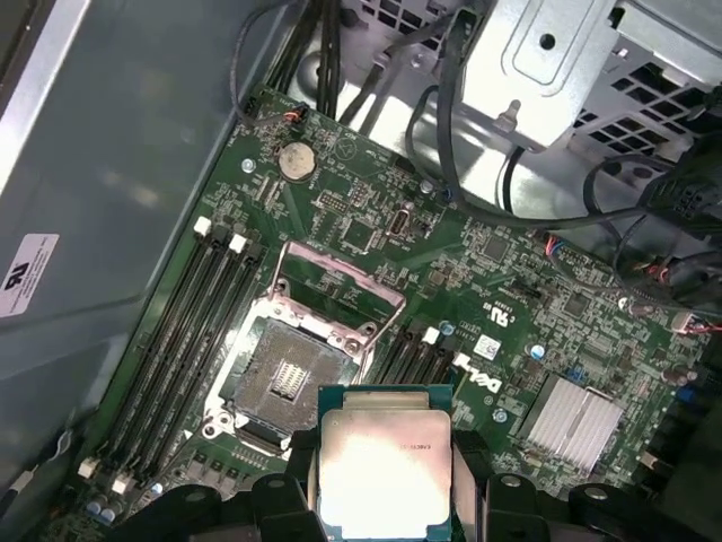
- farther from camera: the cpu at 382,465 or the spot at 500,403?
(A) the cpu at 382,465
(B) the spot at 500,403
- (B)
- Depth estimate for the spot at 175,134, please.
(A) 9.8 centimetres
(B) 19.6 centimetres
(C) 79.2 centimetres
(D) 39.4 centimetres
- (B)
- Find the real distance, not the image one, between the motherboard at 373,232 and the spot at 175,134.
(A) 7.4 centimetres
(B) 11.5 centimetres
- (B)
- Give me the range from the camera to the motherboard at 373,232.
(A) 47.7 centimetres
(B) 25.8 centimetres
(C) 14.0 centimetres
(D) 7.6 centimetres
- (B)
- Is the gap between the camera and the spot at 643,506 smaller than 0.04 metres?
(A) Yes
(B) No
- (B)
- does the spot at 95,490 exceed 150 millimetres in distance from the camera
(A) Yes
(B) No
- (A)
